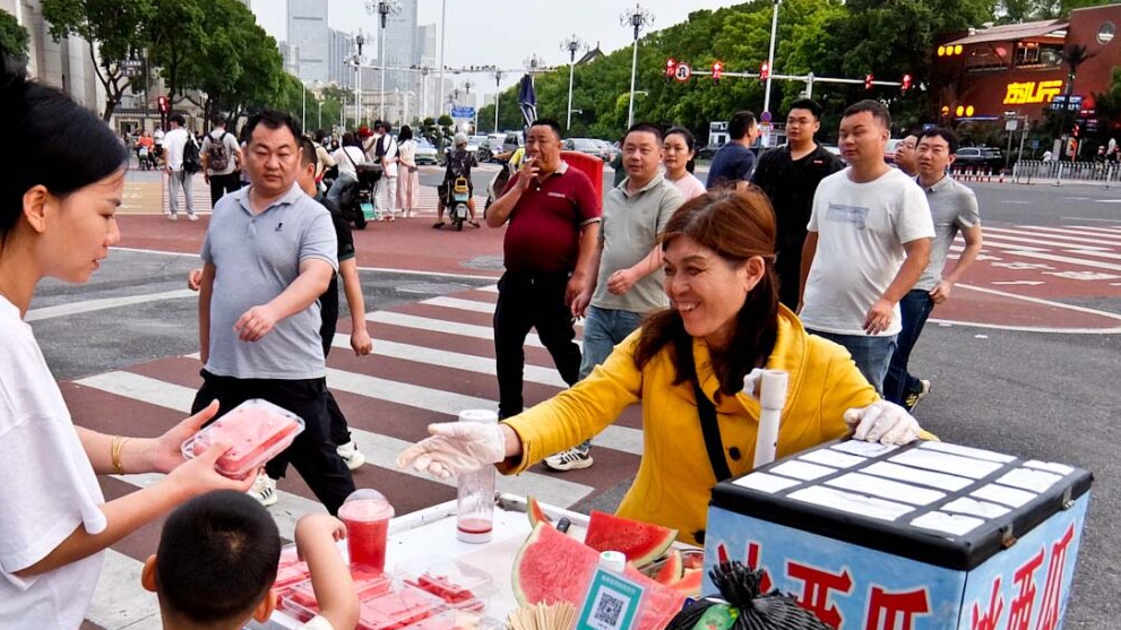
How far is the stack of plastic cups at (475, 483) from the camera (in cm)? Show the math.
Opposite edges: (478, 408), (474, 541)
Real size ≈ 36.9 cm
Size in the image = √((478 − 474)² + (541 − 408)²) = 133 px
Focal length ≈ 1030 px
Depth = focal length × real size / size in the image = 1030 × 36.9 / 133 = 285.8 cm
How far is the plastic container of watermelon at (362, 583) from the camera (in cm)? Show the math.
Opposite edges: (279, 609), (387, 575)
Real size ≈ 25.6 cm
Size in the image = √((387 − 279)² + (609 − 575)²) = 113 px
Depth = focal length × real size / size in the image = 1030 × 25.6 / 113 = 233.3 cm
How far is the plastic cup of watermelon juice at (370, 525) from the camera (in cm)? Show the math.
Opposite edges: (370, 489), (356, 570)
Real size ≈ 19.6 cm
Size in the image = √((370 − 356)² + (570 − 489)²) = 82 px
Depth = focal length × real size / size in the image = 1030 × 19.6 / 82 = 246.2 cm
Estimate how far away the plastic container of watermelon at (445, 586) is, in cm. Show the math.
Opposite edges: (399, 566), (485, 608)
Real size ≈ 22.9 cm
Size in the image = √((485 − 399)² + (608 − 566)²) = 96 px
Depth = focal length × real size / size in the image = 1030 × 22.9 / 96 = 245.7 cm
